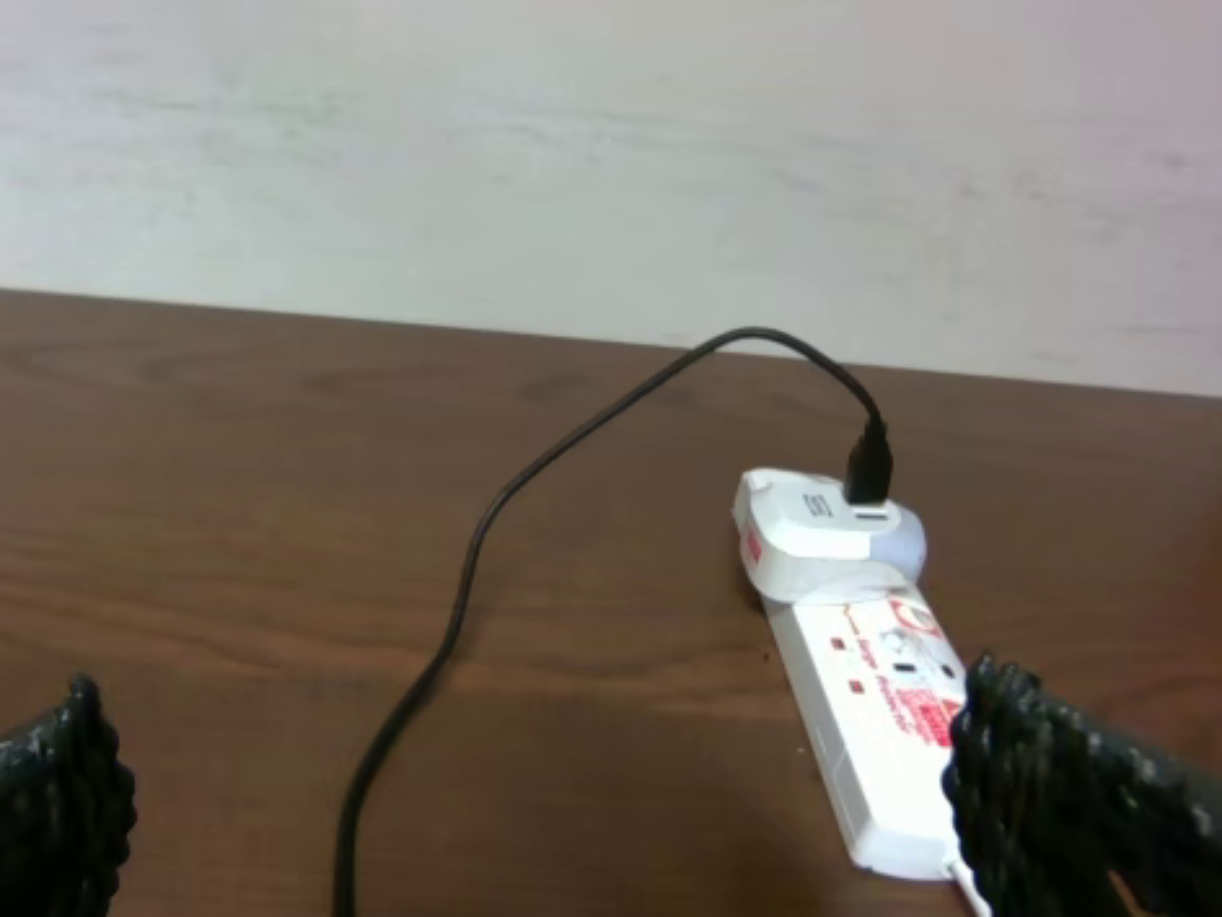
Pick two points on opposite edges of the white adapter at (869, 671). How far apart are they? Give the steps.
True size ≈ 15.2 cm
Edges: (812, 478), (931, 880)
Size in pixels = sqrt((931 - 812)^2 + (880 - 478)^2) = 419 px
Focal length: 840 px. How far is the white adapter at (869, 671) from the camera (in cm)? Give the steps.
Depth = focal length * true size / size in pixels = 840 * 15.2 / 419 = 30.5 cm
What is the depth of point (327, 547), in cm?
38.5
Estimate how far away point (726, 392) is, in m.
0.56
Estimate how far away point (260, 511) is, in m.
0.41
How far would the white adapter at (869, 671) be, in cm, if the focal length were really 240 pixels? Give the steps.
Depth = focal length * true size / size in pixels = 240 * 15.2 / 419 = 8.7 cm
